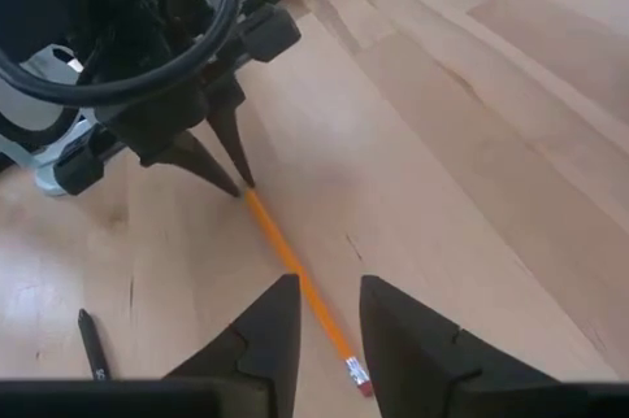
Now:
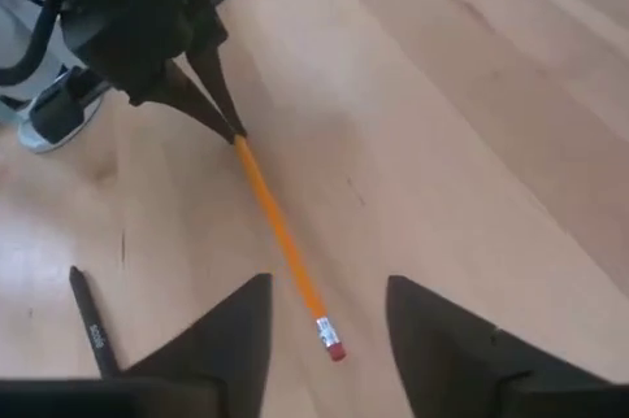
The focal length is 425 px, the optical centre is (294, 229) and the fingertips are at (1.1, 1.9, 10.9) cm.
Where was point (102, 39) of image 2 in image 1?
[128, 114]
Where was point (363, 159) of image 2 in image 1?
[362, 216]
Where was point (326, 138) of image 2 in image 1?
[329, 194]
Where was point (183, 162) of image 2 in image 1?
[193, 211]
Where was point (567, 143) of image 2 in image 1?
[549, 210]
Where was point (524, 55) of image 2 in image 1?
[510, 126]
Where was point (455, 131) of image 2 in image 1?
[448, 195]
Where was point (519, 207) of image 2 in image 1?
[506, 268]
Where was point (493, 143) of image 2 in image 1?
[483, 207]
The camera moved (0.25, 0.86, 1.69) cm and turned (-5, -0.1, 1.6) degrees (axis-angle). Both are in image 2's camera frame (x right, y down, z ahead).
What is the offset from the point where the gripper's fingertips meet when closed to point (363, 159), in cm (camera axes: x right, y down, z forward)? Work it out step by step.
Same point in image 1: (362, 216)
Lens distortion: small
Corrected for the turn = (362, 216) rotated by (5, 0.1, -1.6) degrees = (362, 177)
Shift in y = 177 − 159 = 18 px
Pixels from centre = 177 − 229 = -52 px
Depth = (focal length × move down − pixels from centre × move ahead) / shift = (425 × 0.86 − (-52) × 1.69) / 18 = (365.5 − (-87.88)) / 18 = 453.38 / 18 = 25.2 cm
Right of the camera = (x − centre x) × depth / focal length = (363 − 294) × 25.2 / 425 = 4.1 cm
Down from the camera = (y − centre y) × depth / focal length = (159 − 229) × 25.2 / 425 = -4.2 cm
From the fingertips = (right, down, depth) − fingertips = (4.1, -4.2, 25.2) − (1.1, 1.9, 10.9) = (3.0, -6.1, 14.3) cm
Would closing now pinch that exact spot? no
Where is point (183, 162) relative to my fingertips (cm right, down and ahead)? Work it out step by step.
Same point in image 1: (193, 211)
Lens distortion: small
Corrected for the turn = (193, 211) rotated by (5, 0.1, -1.6) degrees = (192, 176)
Shift in y = 176 − 162 = 14 px
Pixels from centre = 176 − 229 = -53 px
Depth = (focal length × move down − pixels from centre × move ahead) / shift = (425 × 0.86 − (-53) × 1.69) / 14 = (365.5 − (-89.57)) / 14 = 455.07 / 14 = 32.5 cm
Right of the camera = (x − centre x) × depth / focal length = (183 − 294) × 32.5 / 425 = -8.5 cm
Down from the camera = (y − centre y) × depth / focal length = (162 − 229) × 32.5 / 425 = -5.1 cm
From the fingertips = (right, down, depth) − fingertips = (-8.5, -5.1, 32.5) − (1.1, 1.9, 10.9) = (-9.6, -7.0, 21.6) cm
Would closing now pinch that exact spot? no
